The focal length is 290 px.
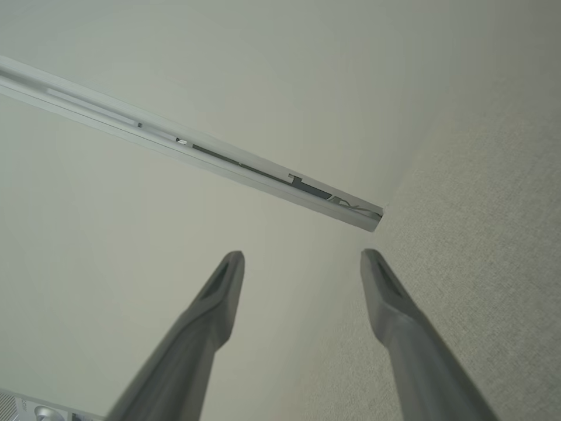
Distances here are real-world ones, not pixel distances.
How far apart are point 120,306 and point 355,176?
744mm

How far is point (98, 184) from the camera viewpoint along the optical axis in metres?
0.738

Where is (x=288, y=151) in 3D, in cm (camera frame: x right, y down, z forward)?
(1.9, -13.8, 69.7)

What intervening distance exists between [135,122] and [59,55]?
195mm

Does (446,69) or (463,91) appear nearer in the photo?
(463,91)

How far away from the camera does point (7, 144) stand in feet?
2.351

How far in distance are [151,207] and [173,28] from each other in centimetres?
40.0

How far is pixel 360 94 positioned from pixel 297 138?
0.167 metres

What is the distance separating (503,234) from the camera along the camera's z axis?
0.611 feet

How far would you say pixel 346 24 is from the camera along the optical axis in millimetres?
608

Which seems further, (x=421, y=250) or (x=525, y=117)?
(x=421, y=250)

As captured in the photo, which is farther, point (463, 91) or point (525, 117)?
point (463, 91)

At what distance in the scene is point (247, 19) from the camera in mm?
618

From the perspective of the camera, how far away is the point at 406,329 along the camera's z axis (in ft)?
0.236

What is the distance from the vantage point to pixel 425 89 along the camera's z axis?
0.634 meters

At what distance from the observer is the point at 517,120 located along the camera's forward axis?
0.730 ft

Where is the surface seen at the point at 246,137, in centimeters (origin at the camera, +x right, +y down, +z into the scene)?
(-7.8, -16.9, 69.3)
